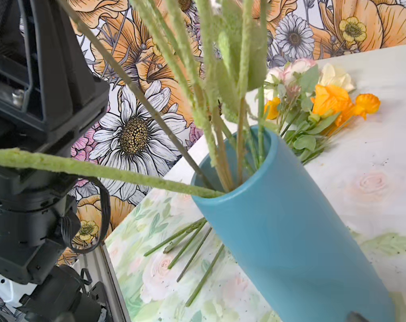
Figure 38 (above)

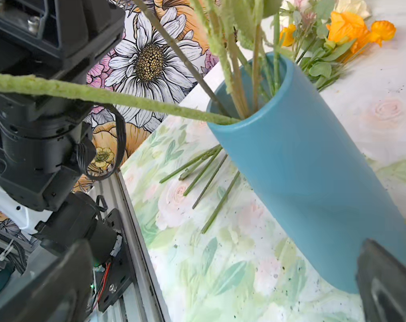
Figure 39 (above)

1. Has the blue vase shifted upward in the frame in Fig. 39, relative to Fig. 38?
Yes.
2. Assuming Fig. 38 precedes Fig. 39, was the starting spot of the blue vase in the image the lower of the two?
Yes.
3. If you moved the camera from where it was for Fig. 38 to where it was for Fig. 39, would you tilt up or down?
Down.
